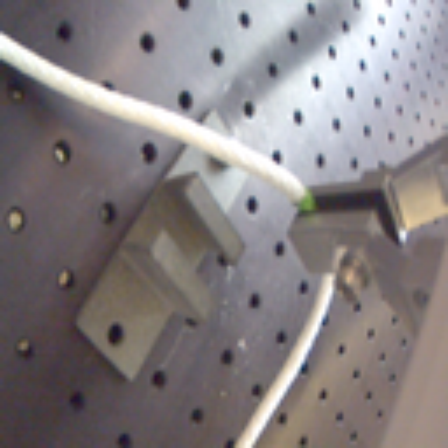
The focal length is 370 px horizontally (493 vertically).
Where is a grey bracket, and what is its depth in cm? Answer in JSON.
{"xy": [152, 278], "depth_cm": 13.4}
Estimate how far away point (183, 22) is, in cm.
15.4
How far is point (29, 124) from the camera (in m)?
0.117
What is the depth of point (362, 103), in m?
0.237
